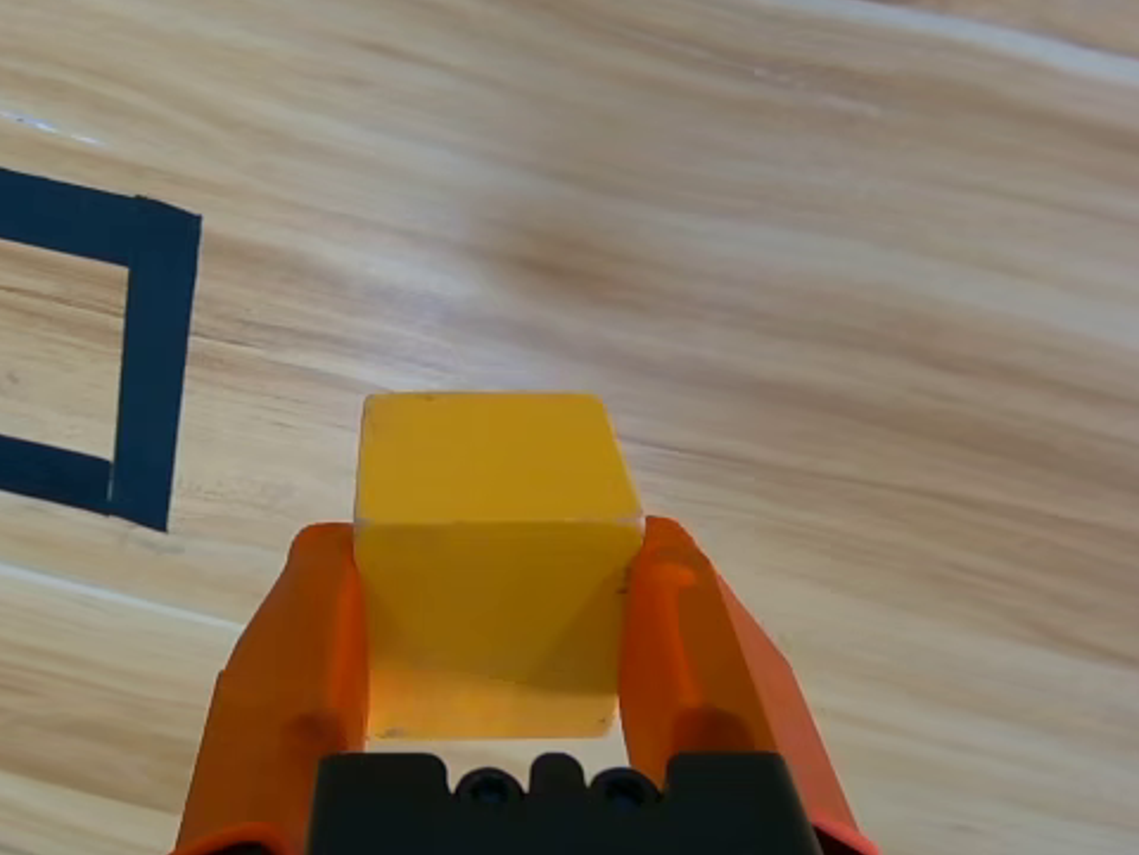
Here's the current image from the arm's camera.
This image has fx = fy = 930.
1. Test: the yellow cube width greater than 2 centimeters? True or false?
true
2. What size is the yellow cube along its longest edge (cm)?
5.5 centimeters
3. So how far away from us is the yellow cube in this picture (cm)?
12.8 centimeters
